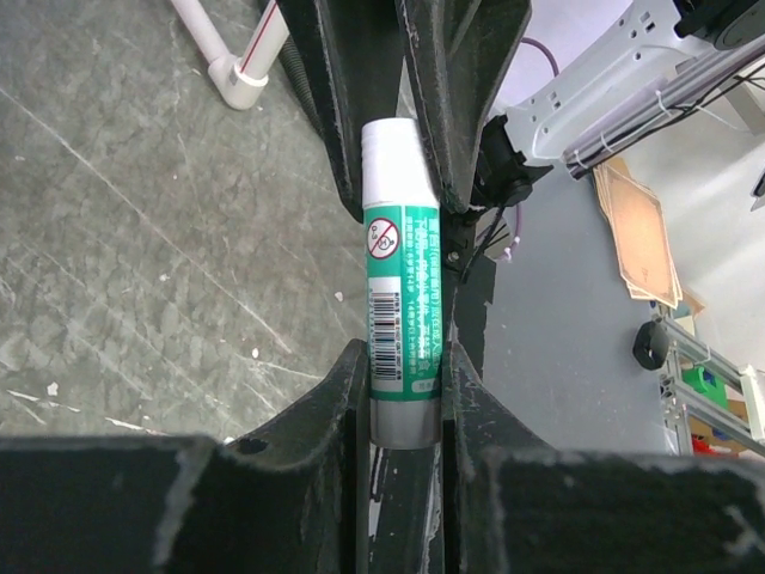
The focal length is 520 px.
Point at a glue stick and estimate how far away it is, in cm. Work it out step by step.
Pixel: (399, 200)
Edges: (397, 118), (409, 449)
Span in pixels = sqrt((409 - 397)^2 + (449 - 118)^2) = 331 px
Physical span: about 7.9 cm
Depth = focal length * physical span / span in pixels = 520 * 7.9 / 331 = 12.4 cm
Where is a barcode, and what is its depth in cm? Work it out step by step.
Pixel: (385, 301)
Edges: (385, 293), (386, 379)
Span in pixels = sqrt((386 - 385)^2 + (379 - 293)^2) = 86 px
Physical span: about 2.0 cm
Depth = focal length * physical span / span in pixels = 520 * 2.0 / 86 = 12.1 cm
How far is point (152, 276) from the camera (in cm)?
41.1
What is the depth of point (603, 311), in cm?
82.2
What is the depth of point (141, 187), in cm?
43.2
